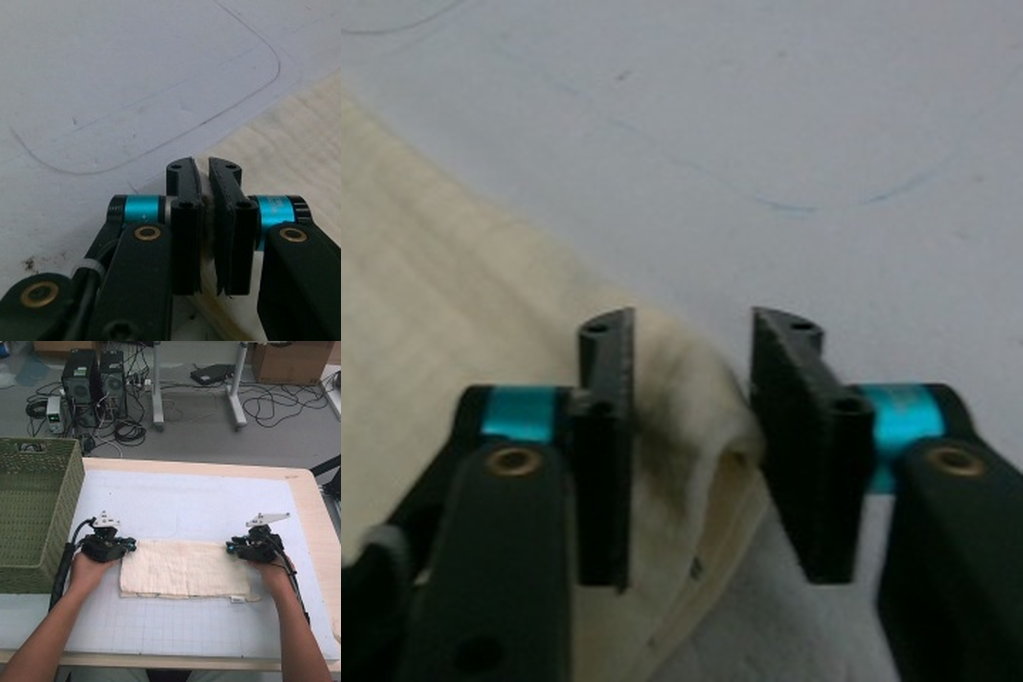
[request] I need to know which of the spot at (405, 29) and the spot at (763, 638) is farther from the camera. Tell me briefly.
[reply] The spot at (405, 29), by depth.
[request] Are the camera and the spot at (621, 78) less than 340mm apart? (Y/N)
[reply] Y
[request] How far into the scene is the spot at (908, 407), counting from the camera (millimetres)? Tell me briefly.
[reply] It's about 76mm away.
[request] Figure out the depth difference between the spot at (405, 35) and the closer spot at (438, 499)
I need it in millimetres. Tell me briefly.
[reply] Around 102mm, I think.
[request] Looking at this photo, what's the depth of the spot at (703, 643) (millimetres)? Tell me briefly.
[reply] Roughly 92mm from the viewpoint.
